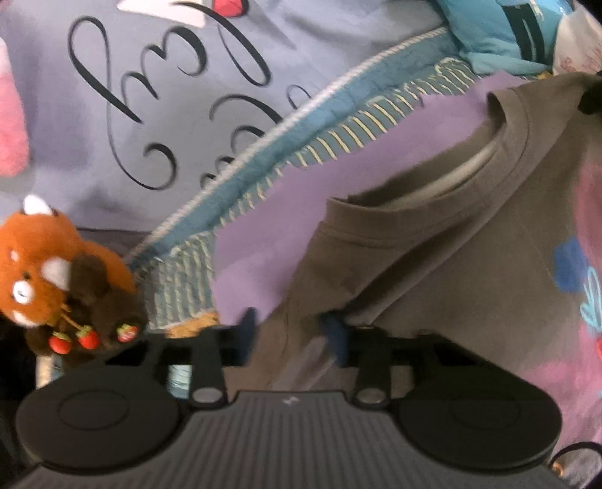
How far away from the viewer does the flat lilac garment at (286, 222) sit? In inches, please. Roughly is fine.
I'd estimate 9in.
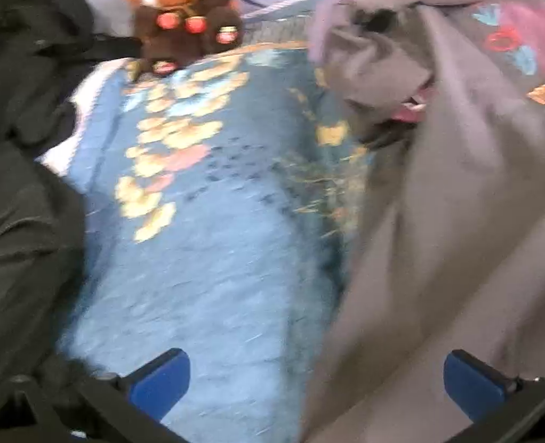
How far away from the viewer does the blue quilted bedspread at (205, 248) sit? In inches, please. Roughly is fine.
I'd estimate 13in.
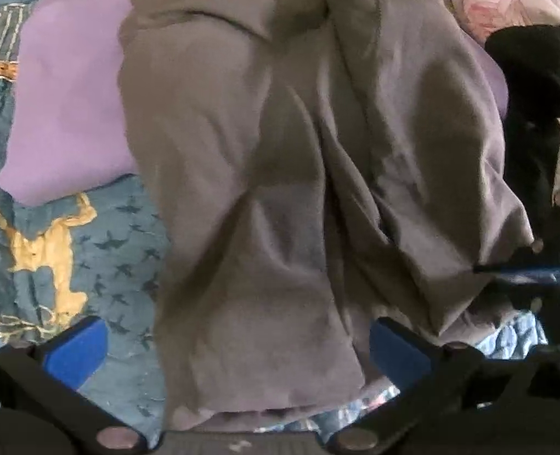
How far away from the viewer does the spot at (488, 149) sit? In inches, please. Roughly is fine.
I'd estimate 8in.
